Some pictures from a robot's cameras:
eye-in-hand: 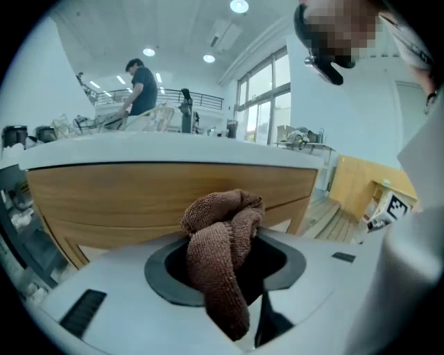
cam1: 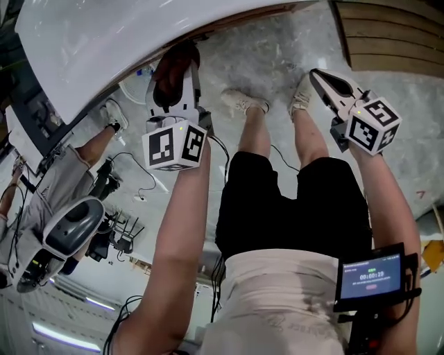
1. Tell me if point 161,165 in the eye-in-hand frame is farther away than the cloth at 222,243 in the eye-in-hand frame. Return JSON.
{"result": true}
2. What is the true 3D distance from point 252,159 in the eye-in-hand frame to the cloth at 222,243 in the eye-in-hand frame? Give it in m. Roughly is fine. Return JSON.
{"result_m": 0.10}
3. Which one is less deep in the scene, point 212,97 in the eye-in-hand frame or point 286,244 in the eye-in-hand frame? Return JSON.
{"result": "point 286,244 in the eye-in-hand frame"}
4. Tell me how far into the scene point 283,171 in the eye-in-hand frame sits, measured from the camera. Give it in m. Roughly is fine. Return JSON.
{"result_m": 0.16}
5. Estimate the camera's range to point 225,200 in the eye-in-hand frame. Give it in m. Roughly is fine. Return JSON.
{"result_m": 0.09}
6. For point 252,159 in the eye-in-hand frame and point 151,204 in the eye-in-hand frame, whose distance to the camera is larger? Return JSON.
{"result": "point 252,159 in the eye-in-hand frame"}
